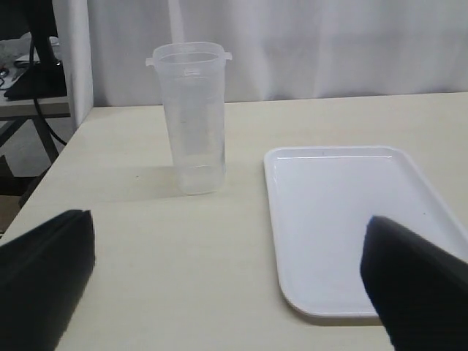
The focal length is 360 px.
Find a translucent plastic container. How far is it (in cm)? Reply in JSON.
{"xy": [189, 69], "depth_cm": 35.6}
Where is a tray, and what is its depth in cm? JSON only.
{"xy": [327, 190], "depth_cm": 44.2}
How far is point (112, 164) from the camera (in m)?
0.510
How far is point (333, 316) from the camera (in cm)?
29.6
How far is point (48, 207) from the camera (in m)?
0.434
